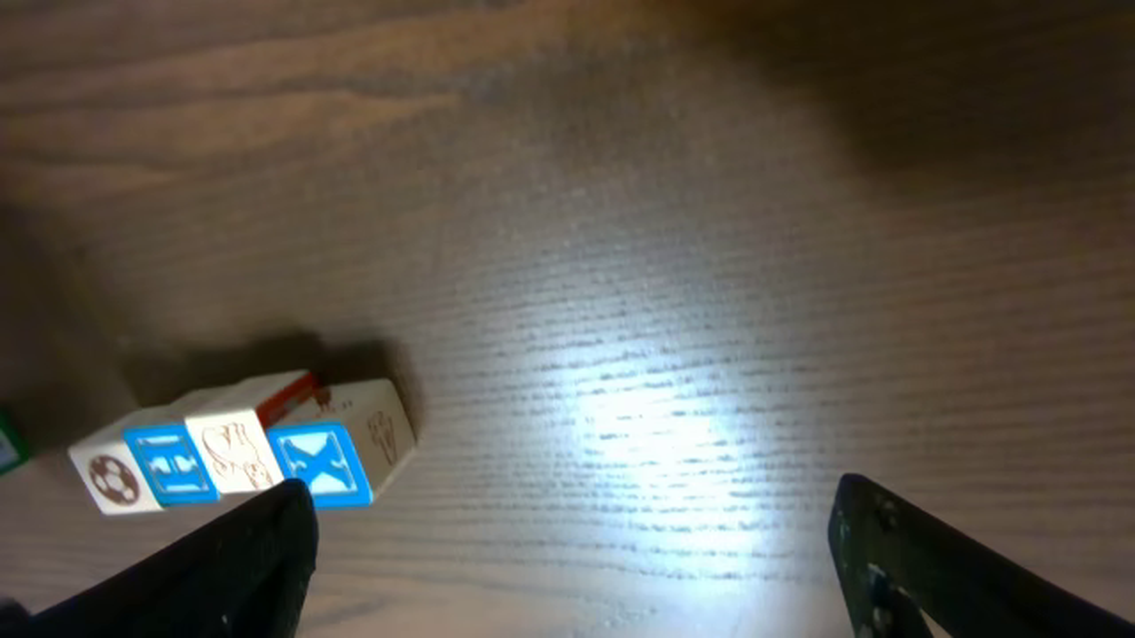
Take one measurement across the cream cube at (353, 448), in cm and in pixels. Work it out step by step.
Physical size ≈ 3.9 cm
Opposite edges: (312, 397), (385, 487)
Apparent size = sqrt((385 - 312)^2 + (487 - 397)^2) = 116 px
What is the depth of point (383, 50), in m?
0.16
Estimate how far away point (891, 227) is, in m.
0.14
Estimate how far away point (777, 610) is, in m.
0.19
